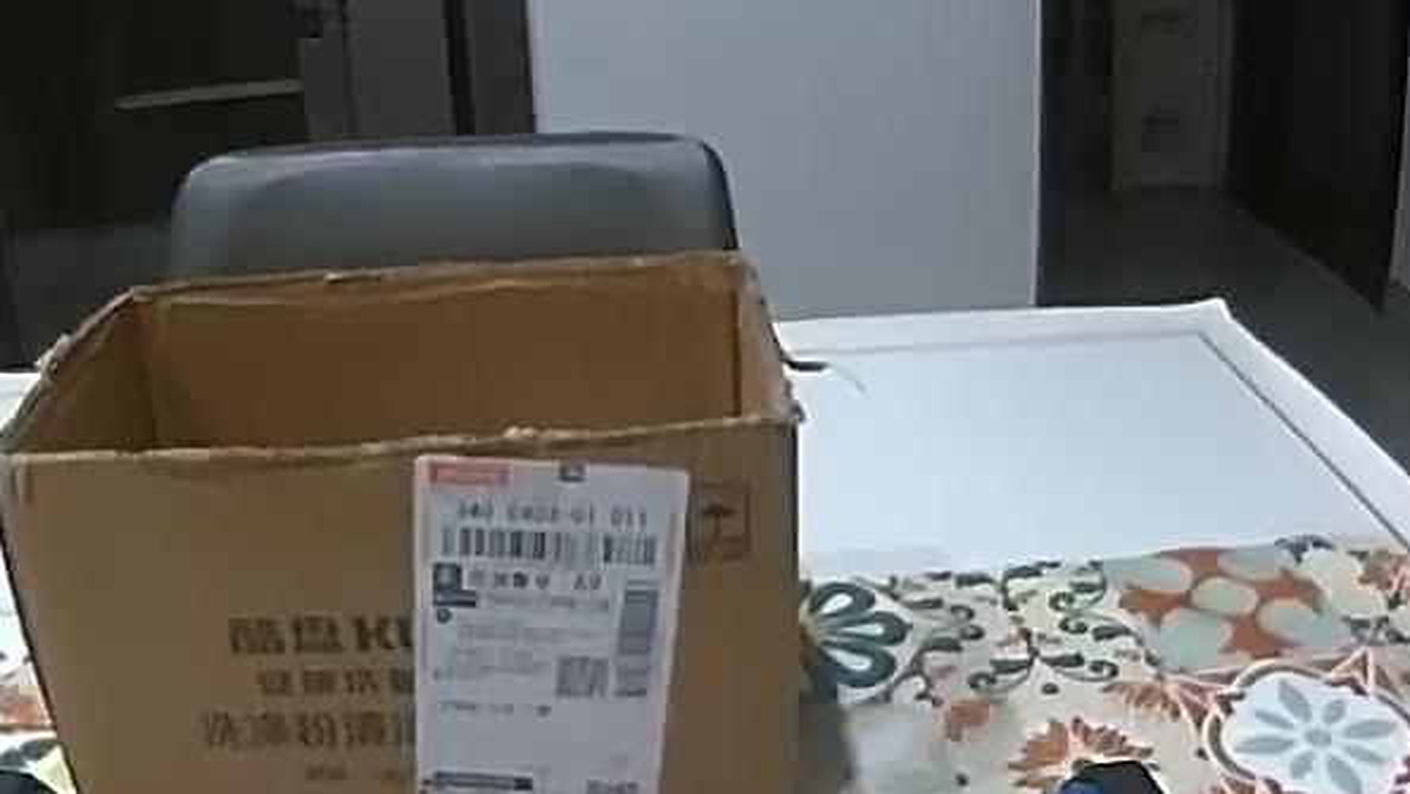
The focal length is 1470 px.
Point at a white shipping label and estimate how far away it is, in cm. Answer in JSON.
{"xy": [538, 564], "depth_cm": 40.7}
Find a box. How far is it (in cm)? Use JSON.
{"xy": [262, 650], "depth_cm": 42.2}
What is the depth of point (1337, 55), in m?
2.910
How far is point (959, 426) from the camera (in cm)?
72.9
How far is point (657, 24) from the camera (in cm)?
161.3
